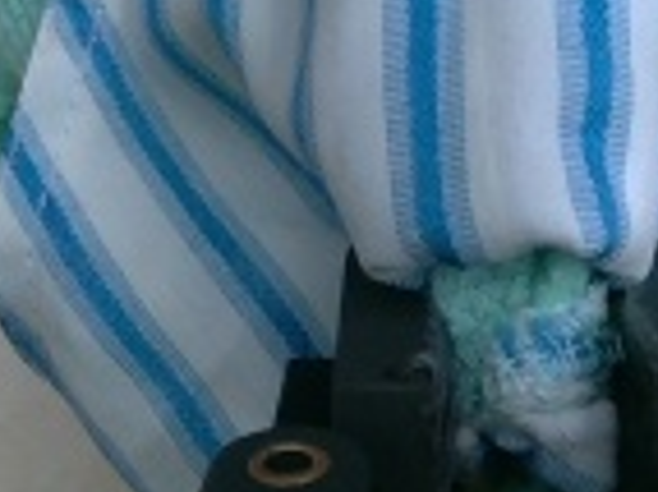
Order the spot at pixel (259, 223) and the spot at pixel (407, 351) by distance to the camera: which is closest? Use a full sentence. Between the spot at pixel (259, 223) and the spot at pixel (407, 351), the one more in the foreground is the spot at pixel (407, 351).
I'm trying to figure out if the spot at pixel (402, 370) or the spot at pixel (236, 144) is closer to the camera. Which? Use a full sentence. Measured from the camera, the closer of the spot at pixel (402, 370) and the spot at pixel (236, 144) is the spot at pixel (402, 370).
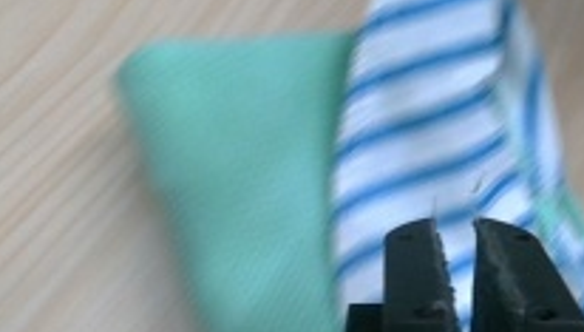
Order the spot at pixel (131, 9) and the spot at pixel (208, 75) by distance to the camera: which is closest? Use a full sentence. Between the spot at pixel (131, 9) and the spot at pixel (208, 75), the one more in the foreground is the spot at pixel (208, 75).
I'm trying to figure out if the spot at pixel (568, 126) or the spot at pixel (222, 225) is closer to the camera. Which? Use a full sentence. Measured from the camera, the closer of the spot at pixel (568, 126) and the spot at pixel (222, 225) is the spot at pixel (222, 225).
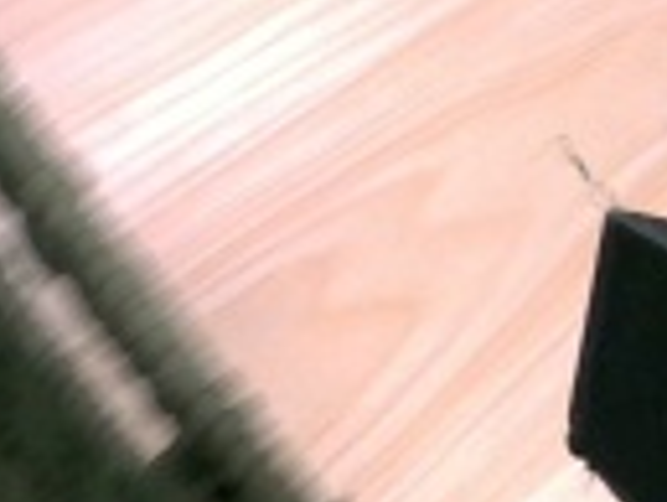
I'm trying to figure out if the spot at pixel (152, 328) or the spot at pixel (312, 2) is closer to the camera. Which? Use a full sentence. Measured from the camera, the closer of the spot at pixel (152, 328) and the spot at pixel (312, 2) is the spot at pixel (152, 328).
